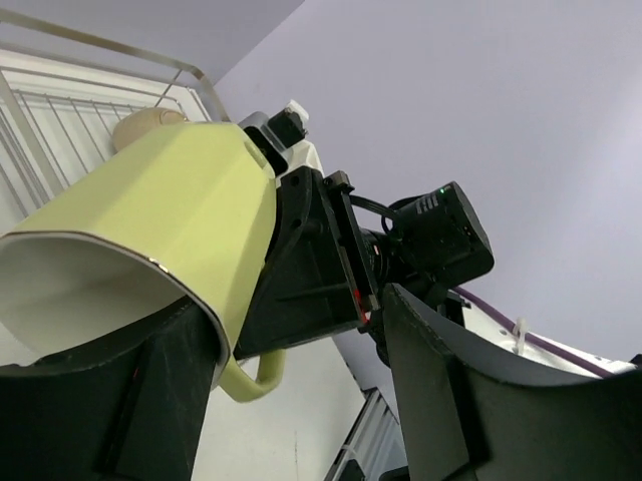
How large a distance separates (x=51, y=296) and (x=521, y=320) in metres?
0.356

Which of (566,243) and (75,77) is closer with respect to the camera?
(75,77)

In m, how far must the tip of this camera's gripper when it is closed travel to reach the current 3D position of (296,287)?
0.065

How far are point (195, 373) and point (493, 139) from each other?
63.5cm

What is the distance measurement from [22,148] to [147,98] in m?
0.252

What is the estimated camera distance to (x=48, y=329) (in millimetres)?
140

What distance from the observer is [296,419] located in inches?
23.33

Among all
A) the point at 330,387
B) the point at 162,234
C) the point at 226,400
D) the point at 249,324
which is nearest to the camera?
the point at 162,234

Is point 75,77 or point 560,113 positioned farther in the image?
point 560,113

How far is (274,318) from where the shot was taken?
195 millimetres

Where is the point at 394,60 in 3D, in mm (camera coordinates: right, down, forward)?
(127, -308, 658)

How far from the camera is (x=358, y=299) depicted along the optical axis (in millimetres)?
227

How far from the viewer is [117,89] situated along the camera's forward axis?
0.595m

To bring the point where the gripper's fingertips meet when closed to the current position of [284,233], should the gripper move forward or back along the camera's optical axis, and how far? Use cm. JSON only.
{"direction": "forward", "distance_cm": 6.9}

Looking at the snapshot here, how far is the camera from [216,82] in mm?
795

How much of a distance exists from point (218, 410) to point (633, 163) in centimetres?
67.9

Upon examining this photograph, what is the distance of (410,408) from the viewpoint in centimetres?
10.8

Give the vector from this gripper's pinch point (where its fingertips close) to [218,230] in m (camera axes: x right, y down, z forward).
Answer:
(-0.030, -0.022, -0.008)

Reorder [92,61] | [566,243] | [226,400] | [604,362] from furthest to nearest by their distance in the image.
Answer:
1. [566,243]
2. [92,61]
3. [226,400]
4. [604,362]

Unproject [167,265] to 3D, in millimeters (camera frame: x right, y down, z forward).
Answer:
(-44, 6, 113)

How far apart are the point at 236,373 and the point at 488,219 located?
0.600 meters

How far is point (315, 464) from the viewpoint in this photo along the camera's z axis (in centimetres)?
58.2

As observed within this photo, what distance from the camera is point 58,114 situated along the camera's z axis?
1.603 ft

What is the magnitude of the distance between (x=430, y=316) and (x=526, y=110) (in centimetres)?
61.4

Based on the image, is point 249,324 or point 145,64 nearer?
point 249,324

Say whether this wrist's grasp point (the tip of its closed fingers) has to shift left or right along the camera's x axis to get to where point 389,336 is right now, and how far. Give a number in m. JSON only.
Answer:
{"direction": "right", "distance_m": 0.031}

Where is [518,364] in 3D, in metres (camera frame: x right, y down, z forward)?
(0.038, 0.023, 0.074)
